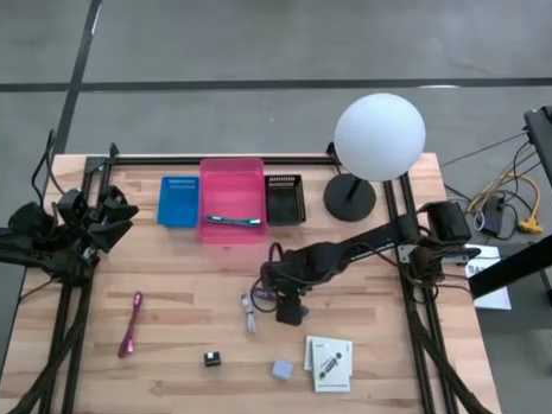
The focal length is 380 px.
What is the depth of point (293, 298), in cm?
91.6
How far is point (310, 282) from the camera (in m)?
0.788
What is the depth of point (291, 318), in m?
0.883
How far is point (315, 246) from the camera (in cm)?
78.6
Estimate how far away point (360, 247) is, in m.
0.726
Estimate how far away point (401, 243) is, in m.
0.678
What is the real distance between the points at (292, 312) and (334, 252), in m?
0.214
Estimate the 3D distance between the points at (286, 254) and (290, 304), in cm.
12.9
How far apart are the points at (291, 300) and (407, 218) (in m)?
0.353
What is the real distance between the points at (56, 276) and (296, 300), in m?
0.584
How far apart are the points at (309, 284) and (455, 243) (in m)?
0.281
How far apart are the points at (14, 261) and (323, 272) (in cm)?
69.5
